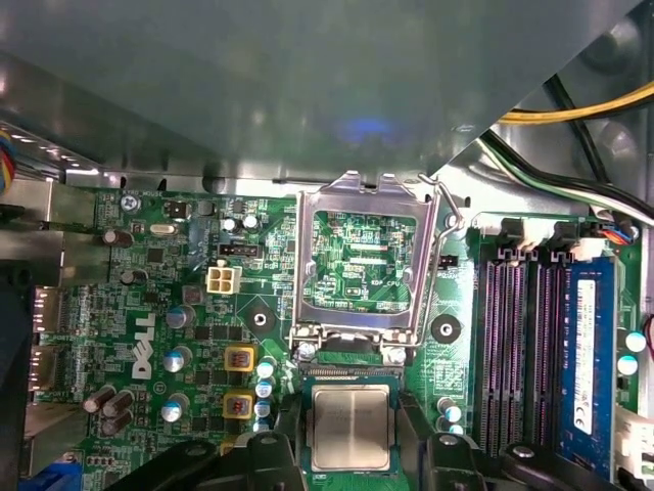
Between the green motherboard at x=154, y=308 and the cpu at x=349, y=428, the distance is 3.6 in.
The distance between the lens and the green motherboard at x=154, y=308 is 6.4 in.
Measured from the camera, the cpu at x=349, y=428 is 6.1 in away.
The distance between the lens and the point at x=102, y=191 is 6.5 in.
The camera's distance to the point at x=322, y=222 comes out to 6.5 in.
